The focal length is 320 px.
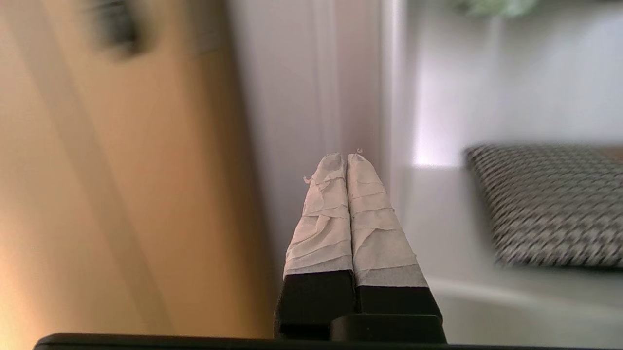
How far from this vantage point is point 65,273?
0.40 m

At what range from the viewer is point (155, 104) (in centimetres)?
25.8

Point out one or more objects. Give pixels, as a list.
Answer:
- houndstooth cushion [550,204]

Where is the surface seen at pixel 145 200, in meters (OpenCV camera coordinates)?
(-0.161, 0.021, 0.309)

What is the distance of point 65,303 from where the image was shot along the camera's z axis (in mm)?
438

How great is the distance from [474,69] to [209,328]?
0.74 meters

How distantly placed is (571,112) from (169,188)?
2.725 feet

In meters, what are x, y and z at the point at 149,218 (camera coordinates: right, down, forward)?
(-0.163, 0.040, 0.320)

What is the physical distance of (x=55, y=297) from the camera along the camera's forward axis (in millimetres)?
433

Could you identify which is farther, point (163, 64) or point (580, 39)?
point (580, 39)

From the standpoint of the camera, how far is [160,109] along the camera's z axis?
0.26 m

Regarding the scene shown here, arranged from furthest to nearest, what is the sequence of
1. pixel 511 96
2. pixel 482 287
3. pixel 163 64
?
1. pixel 511 96
2. pixel 482 287
3. pixel 163 64

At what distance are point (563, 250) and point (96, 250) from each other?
637mm

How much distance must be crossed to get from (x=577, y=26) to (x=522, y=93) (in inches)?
5.83

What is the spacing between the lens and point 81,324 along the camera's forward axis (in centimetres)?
45.3

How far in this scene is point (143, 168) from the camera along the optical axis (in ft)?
0.96

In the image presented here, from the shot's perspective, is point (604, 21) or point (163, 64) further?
point (604, 21)

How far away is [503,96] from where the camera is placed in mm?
736
